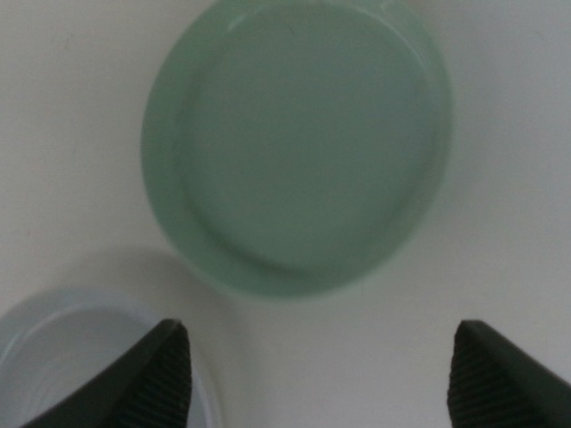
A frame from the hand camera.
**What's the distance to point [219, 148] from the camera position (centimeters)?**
33.6cm

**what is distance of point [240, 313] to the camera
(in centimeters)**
31.7cm

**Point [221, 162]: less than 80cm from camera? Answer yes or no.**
Yes

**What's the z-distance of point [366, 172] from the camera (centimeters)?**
30.1cm

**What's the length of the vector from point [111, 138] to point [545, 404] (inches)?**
13.2in

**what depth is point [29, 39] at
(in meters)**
0.397m

